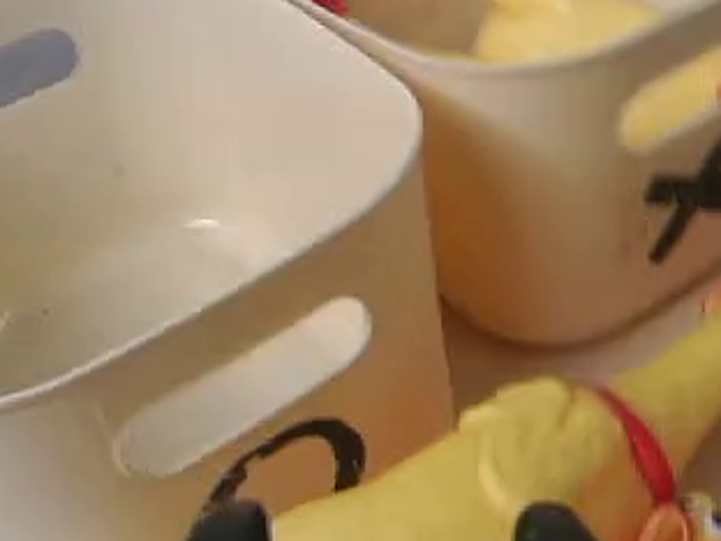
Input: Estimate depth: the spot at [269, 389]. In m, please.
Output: approximately 0.459 m
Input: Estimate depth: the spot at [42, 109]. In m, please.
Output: approximately 0.497 m
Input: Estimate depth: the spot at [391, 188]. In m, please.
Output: approximately 0.311 m
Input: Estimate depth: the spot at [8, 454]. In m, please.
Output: approximately 0.292 m
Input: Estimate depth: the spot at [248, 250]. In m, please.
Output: approximately 0.526 m
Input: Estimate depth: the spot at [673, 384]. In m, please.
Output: approximately 0.362 m
